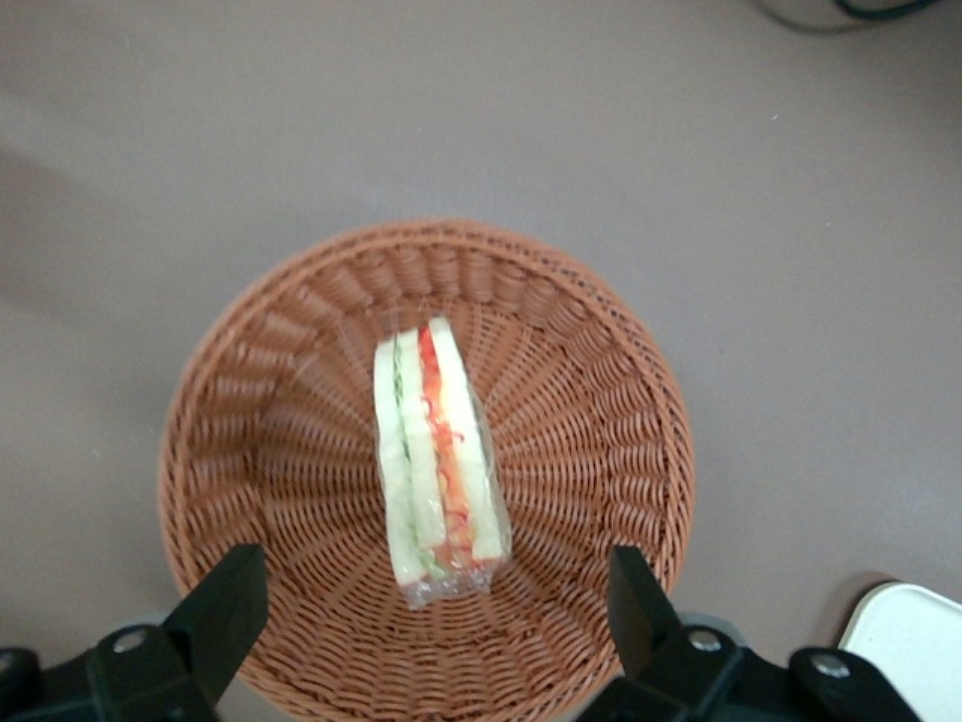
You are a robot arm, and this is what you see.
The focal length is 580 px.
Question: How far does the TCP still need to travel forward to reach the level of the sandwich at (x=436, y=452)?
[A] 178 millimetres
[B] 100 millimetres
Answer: B

